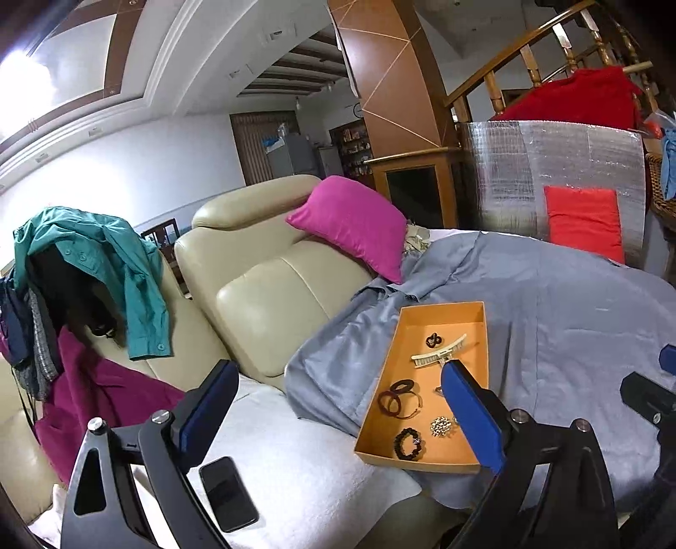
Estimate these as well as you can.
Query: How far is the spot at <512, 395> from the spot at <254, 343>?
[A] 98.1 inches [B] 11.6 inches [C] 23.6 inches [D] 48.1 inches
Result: C
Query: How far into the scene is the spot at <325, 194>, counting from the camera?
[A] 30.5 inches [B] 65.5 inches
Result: A
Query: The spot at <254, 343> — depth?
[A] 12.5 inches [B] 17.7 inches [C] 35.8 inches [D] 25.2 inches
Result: D
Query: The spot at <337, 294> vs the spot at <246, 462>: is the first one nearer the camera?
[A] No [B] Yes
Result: A
